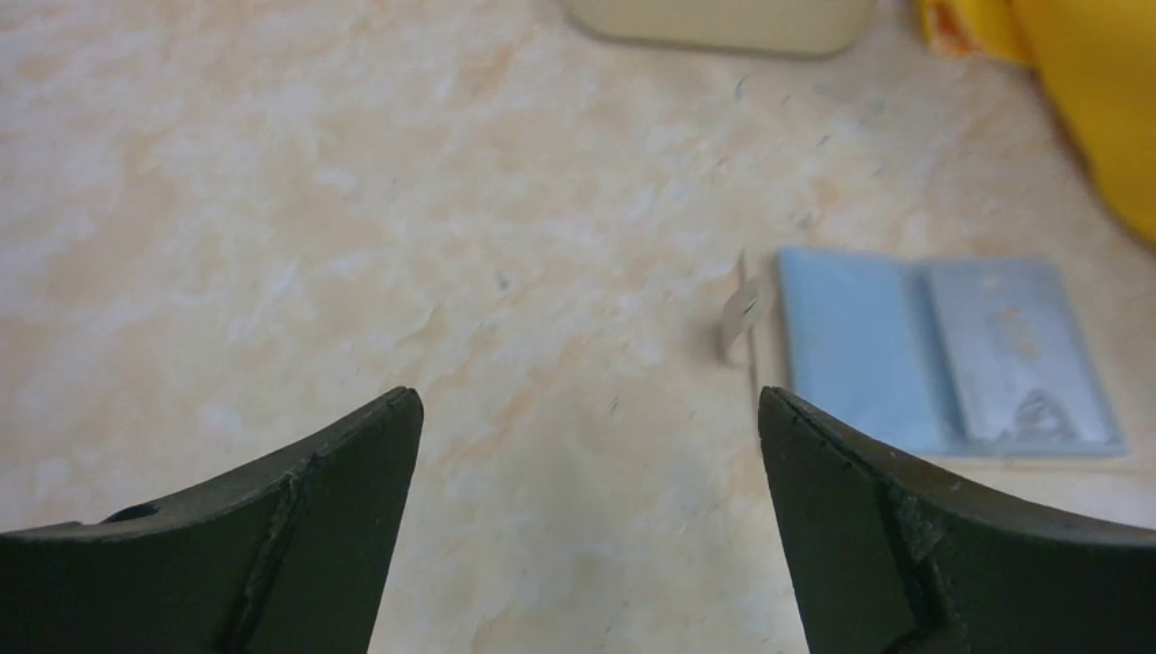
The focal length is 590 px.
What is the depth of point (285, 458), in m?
0.097
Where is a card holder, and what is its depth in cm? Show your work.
Pixel: (941, 354)
Endpoints: (785, 347), (1092, 363)
Span in the image = sqrt((1092 - 785)^2 + (363 - 347)^2) = 307 px
Real span: about 13.4 cm
Depth = focal length * real span / span in the image = 590 * 13.4 / 307 = 25.8 cm
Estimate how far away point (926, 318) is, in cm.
26.6
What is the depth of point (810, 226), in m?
0.298
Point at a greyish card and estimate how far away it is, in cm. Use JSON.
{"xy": [1023, 361], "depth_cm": 25.3}
